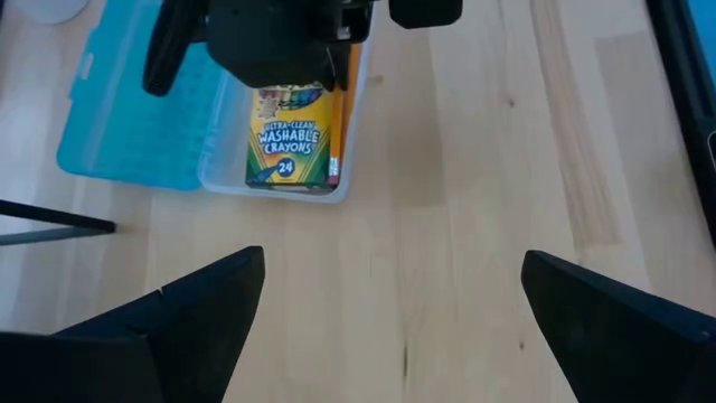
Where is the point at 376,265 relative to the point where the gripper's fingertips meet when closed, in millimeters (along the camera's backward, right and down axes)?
(-188, 3, 30)

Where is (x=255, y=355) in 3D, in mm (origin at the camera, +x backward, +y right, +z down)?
(-297, -87, 123)

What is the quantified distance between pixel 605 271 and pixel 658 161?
9.8 centimetres

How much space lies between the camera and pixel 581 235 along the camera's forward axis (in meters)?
0.28

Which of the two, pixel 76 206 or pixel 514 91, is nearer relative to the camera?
pixel 514 91

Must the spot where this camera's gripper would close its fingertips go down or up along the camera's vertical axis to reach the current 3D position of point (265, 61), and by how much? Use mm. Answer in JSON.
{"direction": "up", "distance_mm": 85}

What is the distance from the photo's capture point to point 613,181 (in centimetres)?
28.1

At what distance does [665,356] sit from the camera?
62mm

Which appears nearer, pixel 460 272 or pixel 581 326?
pixel 581 326

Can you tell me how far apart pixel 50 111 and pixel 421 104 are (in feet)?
1.34

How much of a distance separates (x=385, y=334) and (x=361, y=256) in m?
0.06

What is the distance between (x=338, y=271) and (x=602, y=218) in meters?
0.21

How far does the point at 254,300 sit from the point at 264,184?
208 millimetres

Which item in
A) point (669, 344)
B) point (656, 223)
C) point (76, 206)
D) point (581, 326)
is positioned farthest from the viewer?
point (76, 206)

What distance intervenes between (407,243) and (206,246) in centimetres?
18.2

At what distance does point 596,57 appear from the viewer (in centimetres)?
30.8

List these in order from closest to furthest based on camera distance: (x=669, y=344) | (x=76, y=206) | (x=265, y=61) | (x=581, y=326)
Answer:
(x=669, y=344), (x=581, y=326), (x=265, y=61), (x=76, y=206)

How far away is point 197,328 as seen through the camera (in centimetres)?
7.2

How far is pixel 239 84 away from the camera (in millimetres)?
350

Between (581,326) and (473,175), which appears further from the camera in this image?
(473,175)

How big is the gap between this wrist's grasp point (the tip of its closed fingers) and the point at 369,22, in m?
0.17

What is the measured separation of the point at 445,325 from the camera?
0.28 m

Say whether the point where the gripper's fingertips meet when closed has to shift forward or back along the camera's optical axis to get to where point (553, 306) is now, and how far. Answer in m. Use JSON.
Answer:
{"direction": "back", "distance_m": 0.018}

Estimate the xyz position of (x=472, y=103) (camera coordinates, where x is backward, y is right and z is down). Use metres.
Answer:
(-0.317, 0.098, -0.089)

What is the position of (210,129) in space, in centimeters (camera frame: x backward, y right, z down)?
(-32.4, -13.5, -6.9)

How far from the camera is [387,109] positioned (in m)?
0.33

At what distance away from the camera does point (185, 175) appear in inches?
13.43
